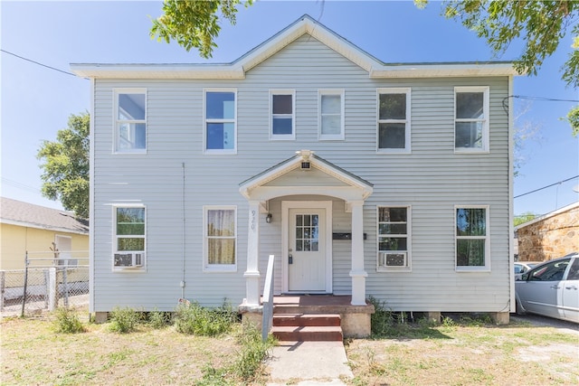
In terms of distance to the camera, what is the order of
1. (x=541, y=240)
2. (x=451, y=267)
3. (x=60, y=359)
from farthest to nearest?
(x=541, y=240) → (x=451, y=267) → (x=60, y=359)

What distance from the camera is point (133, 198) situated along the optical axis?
7074mm

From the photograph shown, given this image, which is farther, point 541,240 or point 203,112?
point 541,240

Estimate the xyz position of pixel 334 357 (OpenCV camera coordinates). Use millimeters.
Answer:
(724, 2662, 4625)

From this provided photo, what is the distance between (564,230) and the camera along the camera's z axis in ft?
32.4

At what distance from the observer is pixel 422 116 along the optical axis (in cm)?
712

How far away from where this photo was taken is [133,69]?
700cm

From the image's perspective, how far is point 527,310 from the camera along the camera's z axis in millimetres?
7305

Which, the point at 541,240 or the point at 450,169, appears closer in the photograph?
the point at 450,169

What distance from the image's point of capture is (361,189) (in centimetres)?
591

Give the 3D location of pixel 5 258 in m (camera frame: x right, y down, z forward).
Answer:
(-10.25, 2.39, 10.34)

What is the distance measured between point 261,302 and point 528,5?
711 centimetres

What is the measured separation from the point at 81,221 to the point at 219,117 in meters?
13.9

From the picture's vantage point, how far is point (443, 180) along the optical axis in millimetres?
7023

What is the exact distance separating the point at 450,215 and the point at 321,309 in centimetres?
390

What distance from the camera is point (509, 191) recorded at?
6965 mm

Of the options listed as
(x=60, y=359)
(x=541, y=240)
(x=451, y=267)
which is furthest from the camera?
(x=541, y=240)

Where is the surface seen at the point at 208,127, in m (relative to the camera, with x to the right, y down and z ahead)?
(-2.05, -1.67, 7.23)

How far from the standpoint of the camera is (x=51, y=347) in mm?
5402

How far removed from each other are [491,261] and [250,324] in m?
5.87

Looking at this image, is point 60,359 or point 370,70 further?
point 370,70

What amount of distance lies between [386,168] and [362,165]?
613 millimetres

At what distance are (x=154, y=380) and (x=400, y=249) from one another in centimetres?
567
